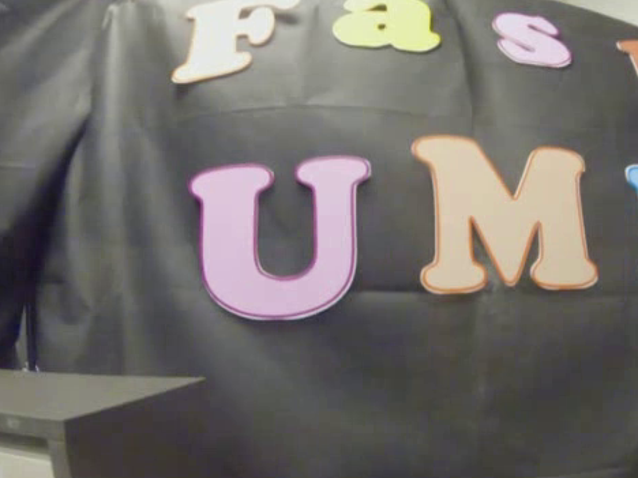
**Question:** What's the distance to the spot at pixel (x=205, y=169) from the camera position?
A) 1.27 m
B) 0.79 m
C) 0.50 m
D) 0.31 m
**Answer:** B)

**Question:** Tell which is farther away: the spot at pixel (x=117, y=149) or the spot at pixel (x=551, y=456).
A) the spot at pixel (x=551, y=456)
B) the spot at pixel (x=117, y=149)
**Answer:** B)

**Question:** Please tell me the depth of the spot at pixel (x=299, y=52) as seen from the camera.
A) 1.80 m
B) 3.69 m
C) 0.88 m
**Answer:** C)

